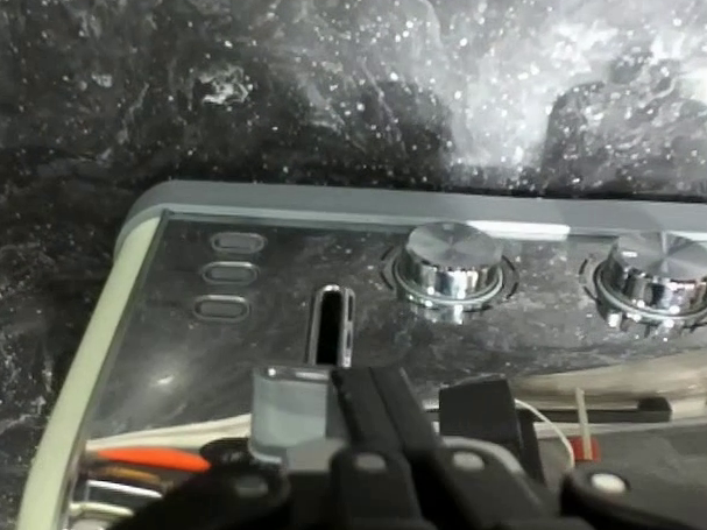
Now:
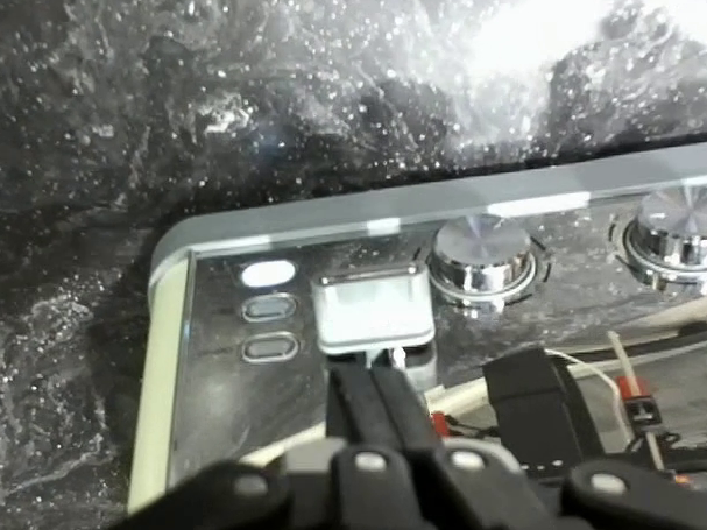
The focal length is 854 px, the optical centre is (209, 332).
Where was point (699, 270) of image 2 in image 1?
[664, 314]
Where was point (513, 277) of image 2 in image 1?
[477, 287]
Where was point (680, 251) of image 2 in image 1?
[648, 292]
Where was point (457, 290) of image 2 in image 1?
[421, 290]
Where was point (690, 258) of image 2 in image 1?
[657, 301]
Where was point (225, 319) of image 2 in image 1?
[183, 276]
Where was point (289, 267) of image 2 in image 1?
[259, 241]
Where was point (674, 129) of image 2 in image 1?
[662, 188]
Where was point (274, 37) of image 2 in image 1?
[285, 17]
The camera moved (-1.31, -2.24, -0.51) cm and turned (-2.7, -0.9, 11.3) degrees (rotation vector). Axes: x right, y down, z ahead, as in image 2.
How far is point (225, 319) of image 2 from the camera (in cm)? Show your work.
Match in image 1: (183, 276)
Lens distortion: small
Corrected for the turn = (183, 276) rotated by (2.7, 0.9, -11.3) degrees = (182, 241)
Parallax in y = 241 − 319 = -78 px
Pixels from centre = 241 − 332 = -91 px
Depth = (focal length × move down − pixels from centre × move ahead) ÷ parallax = (854 × (-2.24) − (-91) × (-0.51)) ÷ (-78) = (-1912.96 − 46.41) ÷ (-78) = -1959.37 ÷ (-78) = 25.1 cm
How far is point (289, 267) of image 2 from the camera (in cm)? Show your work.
Match in image 1: (259, 241)
Lens distortion: small
Corrected for the turn = (259, 241) rotated by (2.7, 0.9, -11.3) degrees = (250, 191)
Parallax in y = 191 − 267 = -76 px
Pixels from centre = 191 − 332 = -141 px
Depth = (focal length × move down − pixels from centre × move ahead) ÷ parallax = (854 × (-2.24) − (-141) × (-0.51)) ÷ (-76) = (-1912.96 − 71.91) ÷ (-76) = -1984.87 ÷ (-76) = 26.1 cm
